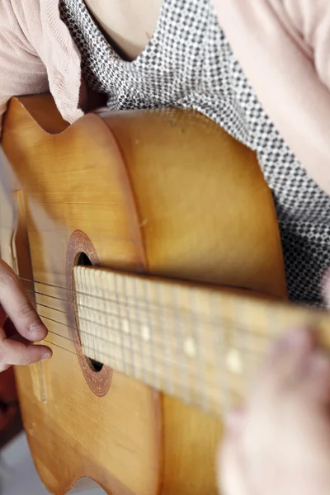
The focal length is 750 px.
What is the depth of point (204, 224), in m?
0.442
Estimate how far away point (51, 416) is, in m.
0.610
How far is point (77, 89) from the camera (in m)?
0.523
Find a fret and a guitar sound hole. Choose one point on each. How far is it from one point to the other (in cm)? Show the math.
Fret: at (181, 346), depth ≈ 38.5 cm
Guitar sound hole: at (88, 263), depth ≈ 50.7 cm
Gap across the image ≈ 7.2 cm
Depth gap = 50.7 − 38.5 = 12.2 cm
Total distance = √(gap across the image² + depth gap²) = √(7.2² + 12.2²) = 14.2 cm
